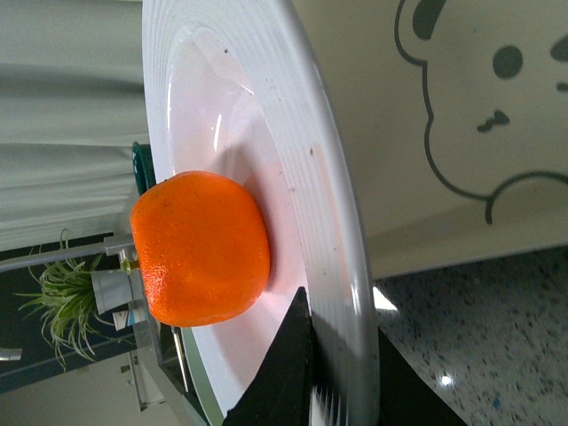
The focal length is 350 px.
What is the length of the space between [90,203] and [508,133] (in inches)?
42.48

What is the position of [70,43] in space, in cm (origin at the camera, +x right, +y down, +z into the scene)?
(-18.8, -15.2, 30.7)

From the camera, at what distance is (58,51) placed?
31.3 cm

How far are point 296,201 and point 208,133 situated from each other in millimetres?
128

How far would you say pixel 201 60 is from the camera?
5.78 inches

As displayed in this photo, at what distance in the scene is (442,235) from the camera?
14.5 cm

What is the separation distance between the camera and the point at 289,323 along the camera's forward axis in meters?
0.084

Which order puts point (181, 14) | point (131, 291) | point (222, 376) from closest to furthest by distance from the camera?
point (181, 14) → point (222, 376) → point (131, 291)

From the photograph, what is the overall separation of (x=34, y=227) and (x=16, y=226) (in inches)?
3.38

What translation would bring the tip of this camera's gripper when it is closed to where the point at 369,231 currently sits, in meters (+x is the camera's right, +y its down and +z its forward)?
(0.036, -0.015, 0.082)

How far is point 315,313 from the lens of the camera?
0.254 ft

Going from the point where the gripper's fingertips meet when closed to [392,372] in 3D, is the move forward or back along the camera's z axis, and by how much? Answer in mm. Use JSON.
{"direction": "back", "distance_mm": 32}

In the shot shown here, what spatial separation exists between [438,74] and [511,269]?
7.8 centimetres

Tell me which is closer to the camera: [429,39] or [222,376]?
[429,39]

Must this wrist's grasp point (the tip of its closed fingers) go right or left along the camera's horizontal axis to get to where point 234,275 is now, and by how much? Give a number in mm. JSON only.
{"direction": "left", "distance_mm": 28}

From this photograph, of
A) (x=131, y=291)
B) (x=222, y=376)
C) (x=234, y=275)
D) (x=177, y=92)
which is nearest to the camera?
(x=234, y=275)

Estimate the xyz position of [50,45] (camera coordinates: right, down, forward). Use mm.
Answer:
(-202, -148, 301)

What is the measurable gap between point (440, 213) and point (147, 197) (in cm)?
12.0

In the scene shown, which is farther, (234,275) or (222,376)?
(222,376)

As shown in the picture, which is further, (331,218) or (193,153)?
(193,153)

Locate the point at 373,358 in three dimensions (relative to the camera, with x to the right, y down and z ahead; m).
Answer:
(0.016, 0.025, 0.063)

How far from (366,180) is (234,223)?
0.232 feet

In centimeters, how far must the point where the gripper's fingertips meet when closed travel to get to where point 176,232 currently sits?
6.6

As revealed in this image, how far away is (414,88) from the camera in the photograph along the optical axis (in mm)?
143

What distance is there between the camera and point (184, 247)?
13.8 cm

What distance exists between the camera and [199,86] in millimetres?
164

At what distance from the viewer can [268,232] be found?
0.161 metres
